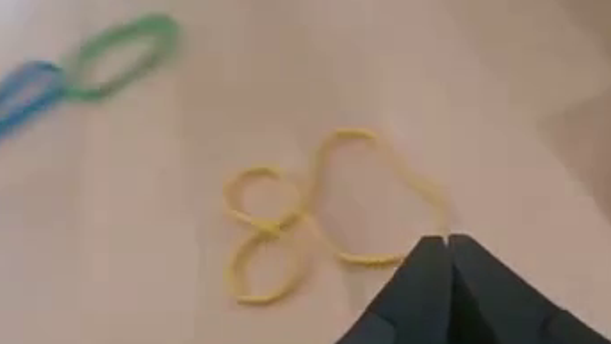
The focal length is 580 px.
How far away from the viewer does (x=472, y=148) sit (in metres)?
0.224

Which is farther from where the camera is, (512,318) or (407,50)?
(407,50)

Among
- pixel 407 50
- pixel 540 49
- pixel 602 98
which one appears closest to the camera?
pixel 602 98

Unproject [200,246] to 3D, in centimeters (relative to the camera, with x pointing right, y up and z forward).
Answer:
(-3.9, -2.9, 22.9)

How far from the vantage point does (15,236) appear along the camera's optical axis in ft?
0.855

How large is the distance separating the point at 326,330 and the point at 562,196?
96 mm

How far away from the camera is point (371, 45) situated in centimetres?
28.5

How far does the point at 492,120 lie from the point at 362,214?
68 millimetres

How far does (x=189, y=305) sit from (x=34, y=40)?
9.26 inches

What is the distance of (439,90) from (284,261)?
0.338ft

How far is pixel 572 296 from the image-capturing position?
6.81 inches

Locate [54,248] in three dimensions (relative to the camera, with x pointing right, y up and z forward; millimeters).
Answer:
(-100, -31, 249)

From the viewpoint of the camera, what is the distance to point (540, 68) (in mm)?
244

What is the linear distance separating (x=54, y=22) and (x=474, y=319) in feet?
1.201

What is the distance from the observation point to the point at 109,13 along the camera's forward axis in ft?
1.217

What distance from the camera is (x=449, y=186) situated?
21.5 cm

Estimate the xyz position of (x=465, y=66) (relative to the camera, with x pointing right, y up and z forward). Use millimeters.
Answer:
(73, 48, 256)

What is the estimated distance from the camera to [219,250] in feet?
0.738

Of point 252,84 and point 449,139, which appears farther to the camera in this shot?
point 252,84

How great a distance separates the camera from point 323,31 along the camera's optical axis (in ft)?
0.995

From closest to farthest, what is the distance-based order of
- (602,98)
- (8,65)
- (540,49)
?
(602,98), (540,49), (8,65)

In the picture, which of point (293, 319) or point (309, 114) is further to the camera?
point (309, 114)

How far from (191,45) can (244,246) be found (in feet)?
0.478
